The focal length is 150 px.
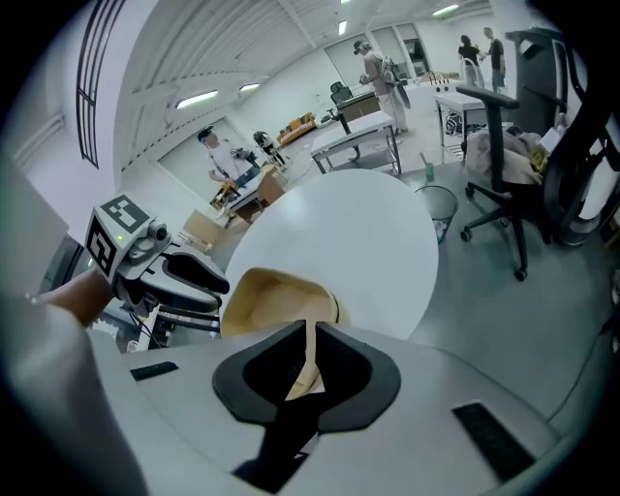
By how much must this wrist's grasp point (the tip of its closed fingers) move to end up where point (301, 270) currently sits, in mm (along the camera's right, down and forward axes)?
(-9, -19, 148)

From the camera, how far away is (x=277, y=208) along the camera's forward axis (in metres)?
0.442

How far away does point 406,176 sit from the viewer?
1043mm

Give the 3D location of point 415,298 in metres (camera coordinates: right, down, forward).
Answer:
(0.115, 0.053, 0.138)

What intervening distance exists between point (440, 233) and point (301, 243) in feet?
2.727

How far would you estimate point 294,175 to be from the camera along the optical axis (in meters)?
2.957

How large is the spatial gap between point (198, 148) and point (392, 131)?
4786 mm

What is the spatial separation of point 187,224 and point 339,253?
3.763m

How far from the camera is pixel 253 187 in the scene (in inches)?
58.83

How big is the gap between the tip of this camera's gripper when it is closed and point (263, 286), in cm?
11.4

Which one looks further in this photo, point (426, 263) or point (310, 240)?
point (310, 240)

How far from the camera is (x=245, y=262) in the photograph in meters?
0.379

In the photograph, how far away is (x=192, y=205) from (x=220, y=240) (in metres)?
1.114

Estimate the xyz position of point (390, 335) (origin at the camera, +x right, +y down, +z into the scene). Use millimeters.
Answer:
(85, 90, 132)

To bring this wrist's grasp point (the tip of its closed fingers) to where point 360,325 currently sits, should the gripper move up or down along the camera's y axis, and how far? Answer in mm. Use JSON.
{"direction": "down", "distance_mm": 34}

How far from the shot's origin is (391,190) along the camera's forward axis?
0.238m

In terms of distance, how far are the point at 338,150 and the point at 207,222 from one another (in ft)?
11.287

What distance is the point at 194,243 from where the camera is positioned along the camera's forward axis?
2.800 meters

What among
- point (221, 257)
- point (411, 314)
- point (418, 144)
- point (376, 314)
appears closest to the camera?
point (411, 314)

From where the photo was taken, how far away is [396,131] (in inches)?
76.22

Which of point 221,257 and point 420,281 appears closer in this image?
point 420,281

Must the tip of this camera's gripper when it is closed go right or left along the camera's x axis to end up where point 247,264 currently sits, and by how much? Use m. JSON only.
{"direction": "left", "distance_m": 0.158}

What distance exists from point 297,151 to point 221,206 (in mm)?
2709

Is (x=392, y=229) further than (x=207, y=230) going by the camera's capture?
No

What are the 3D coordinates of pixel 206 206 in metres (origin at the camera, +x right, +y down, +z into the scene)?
(-2.653, -1.133, 3.197)

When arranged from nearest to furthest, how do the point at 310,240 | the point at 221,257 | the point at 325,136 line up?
1. the point at 310,240
2. the point at 325,136
3. the point at 221,257

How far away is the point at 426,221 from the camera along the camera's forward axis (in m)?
0.174
